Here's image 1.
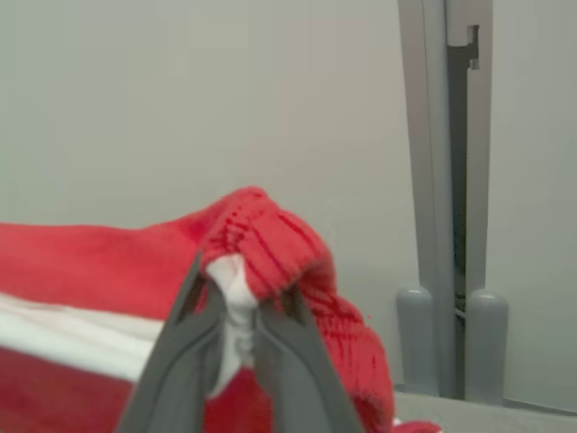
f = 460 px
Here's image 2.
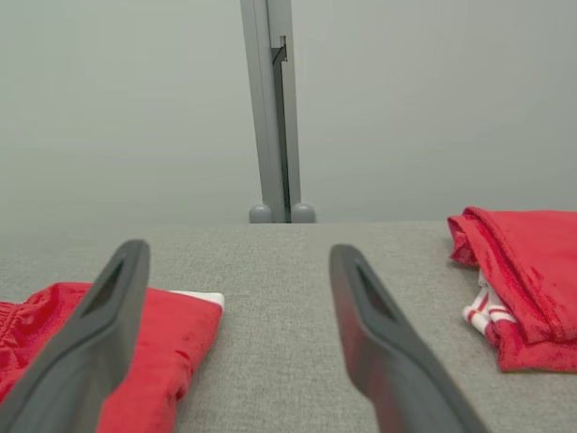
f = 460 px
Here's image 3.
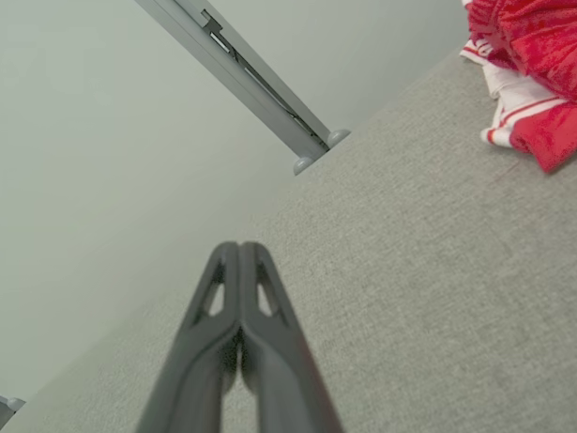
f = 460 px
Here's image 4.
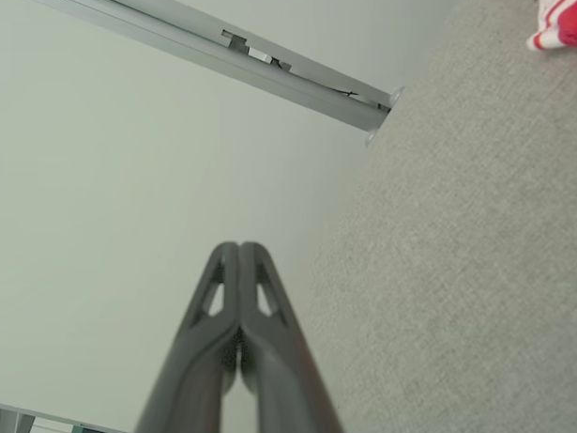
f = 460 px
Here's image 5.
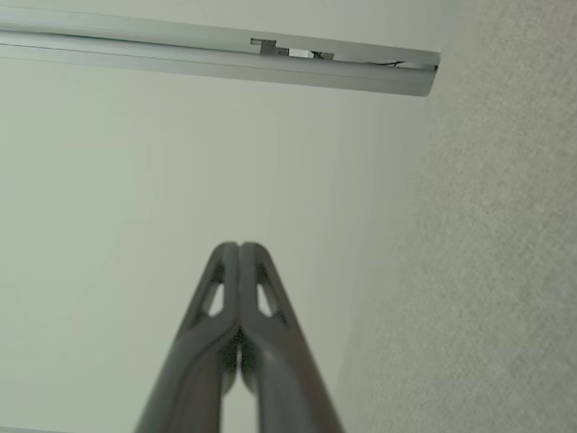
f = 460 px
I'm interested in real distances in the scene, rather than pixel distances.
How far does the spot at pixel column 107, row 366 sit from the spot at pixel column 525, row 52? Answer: 100.9 centimetres.
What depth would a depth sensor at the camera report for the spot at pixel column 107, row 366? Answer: 99.5 centimetres.
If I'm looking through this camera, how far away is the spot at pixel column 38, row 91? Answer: 64.0 centimetres.
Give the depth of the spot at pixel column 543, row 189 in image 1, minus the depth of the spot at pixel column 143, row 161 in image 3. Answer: -30.5 centimetres.
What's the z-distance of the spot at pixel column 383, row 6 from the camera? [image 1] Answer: 39.0 centimetres.
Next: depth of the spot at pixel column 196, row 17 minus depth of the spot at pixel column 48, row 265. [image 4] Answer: -22.1 centimetres.
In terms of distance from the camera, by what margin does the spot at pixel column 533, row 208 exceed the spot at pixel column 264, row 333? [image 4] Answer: 13.2 centimetres.
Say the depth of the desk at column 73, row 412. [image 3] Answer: 44.7 centimetres.
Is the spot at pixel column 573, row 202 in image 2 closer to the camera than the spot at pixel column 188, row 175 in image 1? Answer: No.
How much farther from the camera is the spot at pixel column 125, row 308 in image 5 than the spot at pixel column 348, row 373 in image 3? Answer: 66.7 centimetres.
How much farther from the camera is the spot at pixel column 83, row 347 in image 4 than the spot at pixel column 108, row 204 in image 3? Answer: 19.3 centimetres.
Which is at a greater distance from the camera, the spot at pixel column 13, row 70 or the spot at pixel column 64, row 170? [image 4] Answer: The spot at pixel column 64, row 170.
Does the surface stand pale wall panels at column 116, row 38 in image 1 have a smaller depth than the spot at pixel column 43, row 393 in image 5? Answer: Yes.
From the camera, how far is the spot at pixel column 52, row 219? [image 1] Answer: 65.8 centimetres.
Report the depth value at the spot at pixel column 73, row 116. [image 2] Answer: 72.3 centimetres.
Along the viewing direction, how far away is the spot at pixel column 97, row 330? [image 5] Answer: 92.9 centimetres.
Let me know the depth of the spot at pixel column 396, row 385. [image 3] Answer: 21.0 centimetres.
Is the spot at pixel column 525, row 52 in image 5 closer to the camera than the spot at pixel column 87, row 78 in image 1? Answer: Yes.
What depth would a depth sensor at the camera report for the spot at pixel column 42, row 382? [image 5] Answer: 101.8 centimetres.
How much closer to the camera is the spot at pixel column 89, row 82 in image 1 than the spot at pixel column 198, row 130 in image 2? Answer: 20.0 centimetres.
